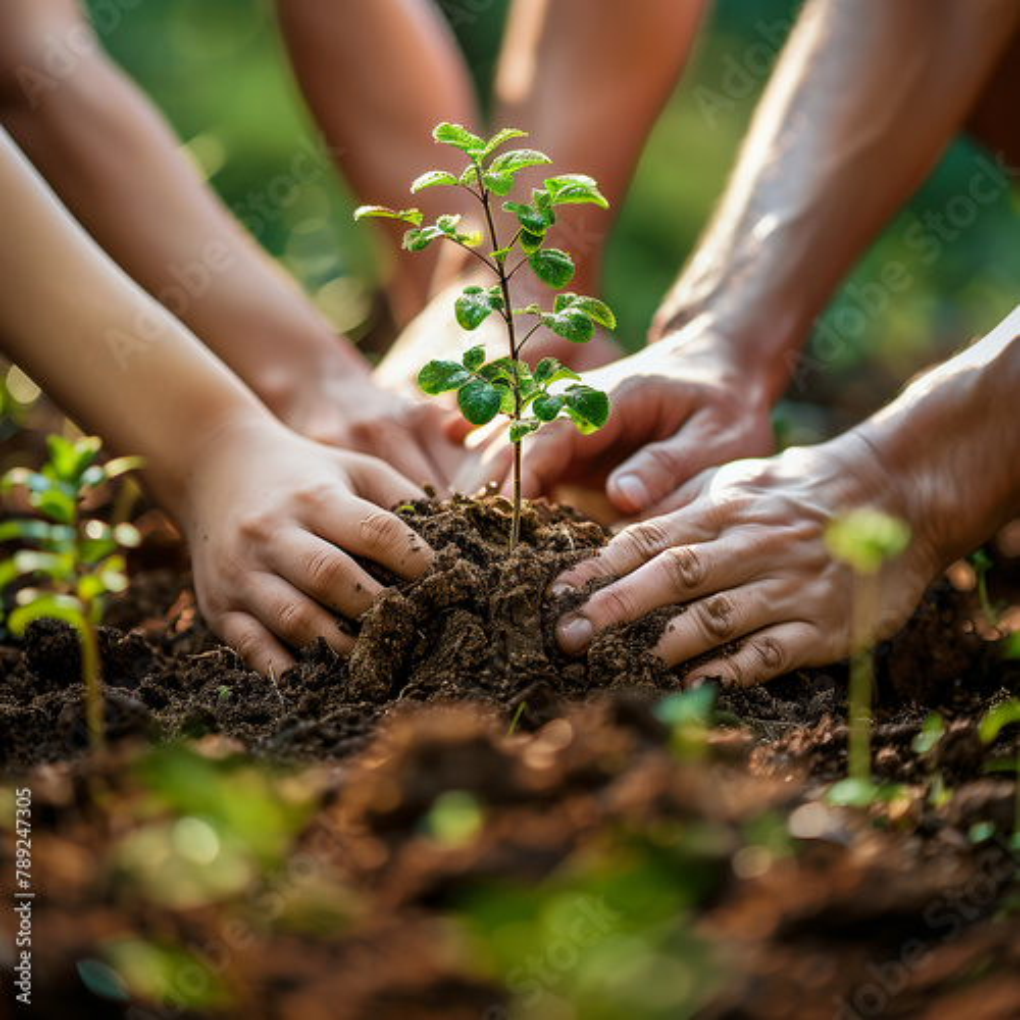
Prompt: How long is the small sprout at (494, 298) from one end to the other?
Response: 0.169 m

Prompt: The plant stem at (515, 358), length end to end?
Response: 0.176 m

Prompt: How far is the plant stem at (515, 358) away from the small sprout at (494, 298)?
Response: 0.031 m

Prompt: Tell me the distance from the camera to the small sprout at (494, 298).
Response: 0.672 m

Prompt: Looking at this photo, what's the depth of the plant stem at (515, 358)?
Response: 0.691 m

